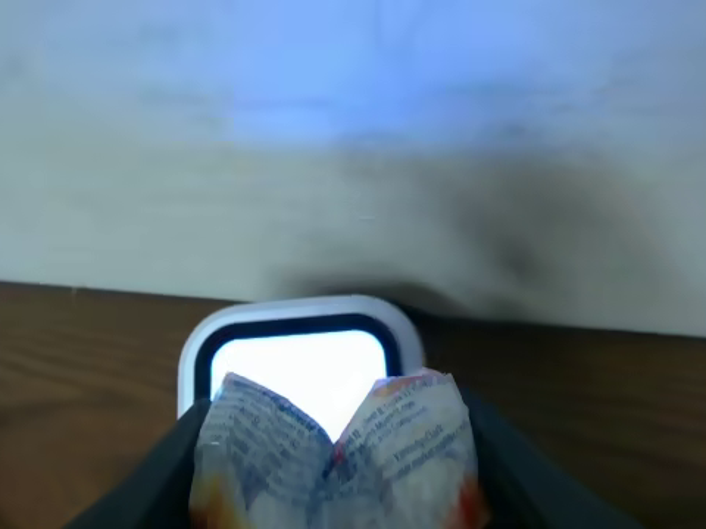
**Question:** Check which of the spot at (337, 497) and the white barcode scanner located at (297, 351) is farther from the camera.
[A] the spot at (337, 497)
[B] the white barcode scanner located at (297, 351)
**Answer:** [B]

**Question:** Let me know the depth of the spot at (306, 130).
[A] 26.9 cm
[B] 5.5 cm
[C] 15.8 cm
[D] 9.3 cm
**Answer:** [C]

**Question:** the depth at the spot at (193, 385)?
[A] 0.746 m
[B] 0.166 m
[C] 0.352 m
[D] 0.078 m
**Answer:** [B]

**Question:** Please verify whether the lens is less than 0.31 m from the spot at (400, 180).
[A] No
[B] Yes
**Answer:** [B]

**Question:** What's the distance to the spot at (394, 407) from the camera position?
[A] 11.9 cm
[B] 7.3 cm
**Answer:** [B]

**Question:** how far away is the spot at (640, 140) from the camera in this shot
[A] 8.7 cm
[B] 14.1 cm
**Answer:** [B]

